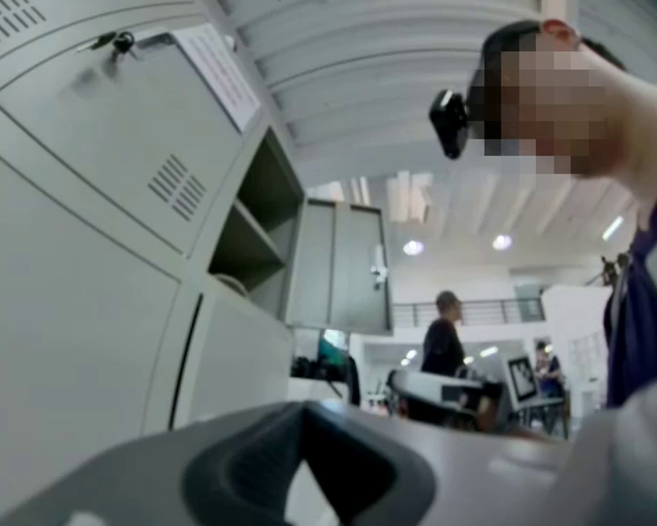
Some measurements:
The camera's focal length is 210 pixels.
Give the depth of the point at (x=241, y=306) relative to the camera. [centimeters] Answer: 28.8 cm
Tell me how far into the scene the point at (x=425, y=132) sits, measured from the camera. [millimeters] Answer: 1329 mm
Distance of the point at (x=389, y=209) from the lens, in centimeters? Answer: 476.9 cm
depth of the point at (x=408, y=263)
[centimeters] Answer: 573.6 cm
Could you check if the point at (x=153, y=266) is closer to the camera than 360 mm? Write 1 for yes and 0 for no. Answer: 1
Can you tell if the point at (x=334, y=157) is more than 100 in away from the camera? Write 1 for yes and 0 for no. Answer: 0
